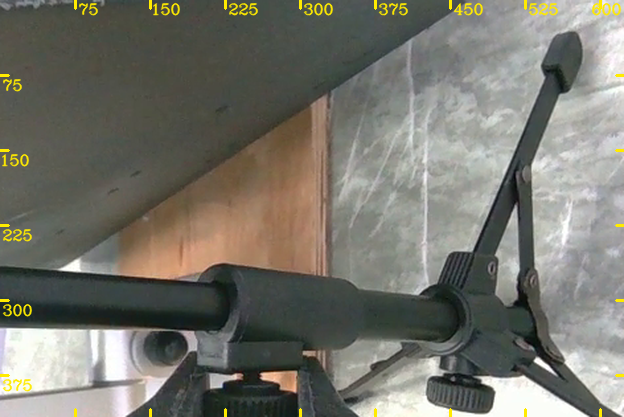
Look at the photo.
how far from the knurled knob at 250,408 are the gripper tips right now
0.030 metres
